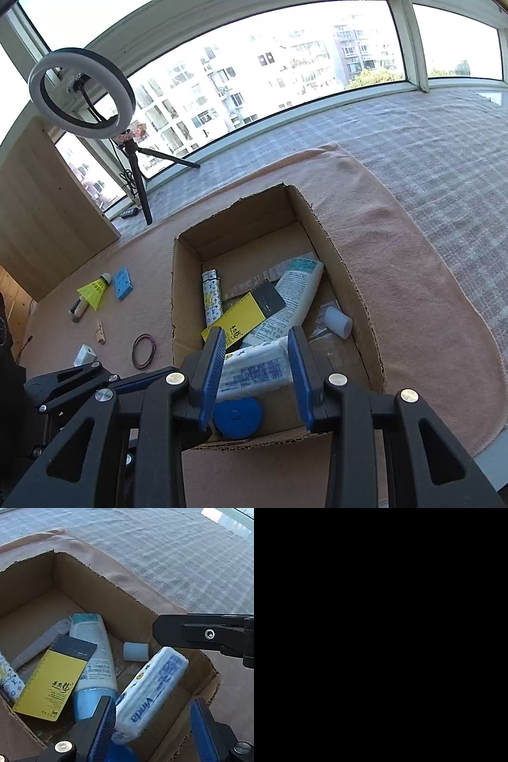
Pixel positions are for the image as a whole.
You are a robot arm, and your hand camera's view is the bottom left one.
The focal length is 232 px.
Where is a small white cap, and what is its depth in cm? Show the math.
Location: (136, 651)
Edge pixels: (123, 651), (149, 652)
Apparent size = √((149 - 123)² + (652 - 651)²) = 26 px
Actual size ≈ 3.0 cm
Depth = focal length · actual size / apparent size = 232 · 3.0 / 26 = 26.8 cm
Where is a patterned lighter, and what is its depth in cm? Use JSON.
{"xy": [1, 671], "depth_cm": 19.6}
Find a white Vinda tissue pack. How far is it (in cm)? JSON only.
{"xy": [152, 690], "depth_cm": 14.7}
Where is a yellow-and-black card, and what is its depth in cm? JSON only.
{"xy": [56, 682], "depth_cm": 20.1}
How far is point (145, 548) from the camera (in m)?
0.488
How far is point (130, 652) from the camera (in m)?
0.265
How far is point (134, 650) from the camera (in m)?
0.265
